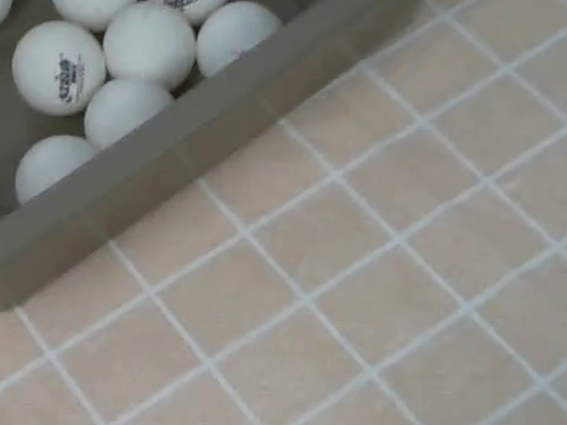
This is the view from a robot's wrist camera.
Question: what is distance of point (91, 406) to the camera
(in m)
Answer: Its depth is about 0.408 m.

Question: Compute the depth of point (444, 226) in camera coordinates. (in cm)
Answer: Around 46.1 cm.

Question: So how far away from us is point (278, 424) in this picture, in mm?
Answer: Point (278, 424) sits about 407 mm away.

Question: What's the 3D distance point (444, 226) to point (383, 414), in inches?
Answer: About 3.5 in.

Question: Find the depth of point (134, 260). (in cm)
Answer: Its depth is about 44.5 cm.

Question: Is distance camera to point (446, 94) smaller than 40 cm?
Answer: no

